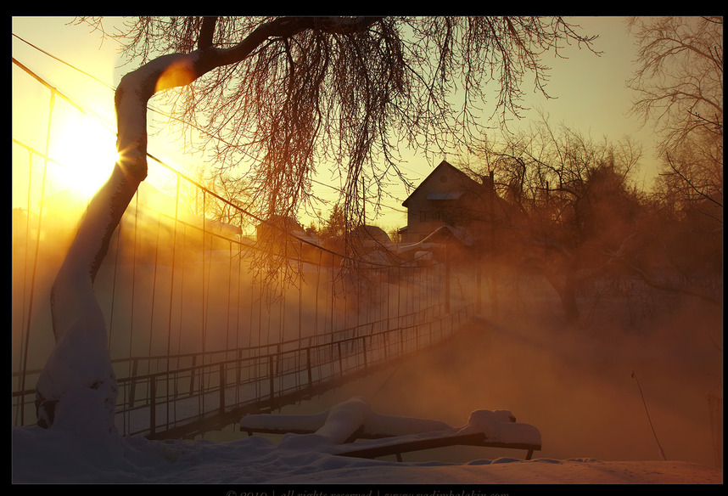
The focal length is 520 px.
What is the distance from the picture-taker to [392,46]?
5163 millimetres

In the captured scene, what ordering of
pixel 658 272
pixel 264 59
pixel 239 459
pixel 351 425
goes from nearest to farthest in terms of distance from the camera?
pixel 239 459, pixel 351 425, pixel 264 59, pixel 658 272

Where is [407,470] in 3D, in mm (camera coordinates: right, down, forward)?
(270, 1375, 3207)

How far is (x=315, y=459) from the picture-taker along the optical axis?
3530 millimetres

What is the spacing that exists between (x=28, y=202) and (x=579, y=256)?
19079 millimetres

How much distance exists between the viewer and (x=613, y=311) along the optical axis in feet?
67.6

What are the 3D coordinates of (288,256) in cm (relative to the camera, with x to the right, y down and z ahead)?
(-97, 12, 675)

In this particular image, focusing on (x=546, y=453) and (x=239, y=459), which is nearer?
(x=239, y=459)

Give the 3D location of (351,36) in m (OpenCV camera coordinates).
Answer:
(-0.12, -2.08, 5.15)

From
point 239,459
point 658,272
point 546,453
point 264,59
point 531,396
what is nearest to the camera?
point 239,459

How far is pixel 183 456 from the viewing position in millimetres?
3465

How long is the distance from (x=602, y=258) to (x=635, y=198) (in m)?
2.49

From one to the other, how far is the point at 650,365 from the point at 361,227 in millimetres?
16001

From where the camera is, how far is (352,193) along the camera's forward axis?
5281 millimetres

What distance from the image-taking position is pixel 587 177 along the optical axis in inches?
786

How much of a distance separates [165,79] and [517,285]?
61.7 ft

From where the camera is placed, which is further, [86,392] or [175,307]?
[175,307]

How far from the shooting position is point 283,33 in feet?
17.6

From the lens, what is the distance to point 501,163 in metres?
20.8

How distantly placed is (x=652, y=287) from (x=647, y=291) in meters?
1.28

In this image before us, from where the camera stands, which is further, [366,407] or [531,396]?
[531,396]

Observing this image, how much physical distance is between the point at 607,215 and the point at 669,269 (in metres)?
2.82

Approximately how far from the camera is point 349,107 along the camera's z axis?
5.50 meters
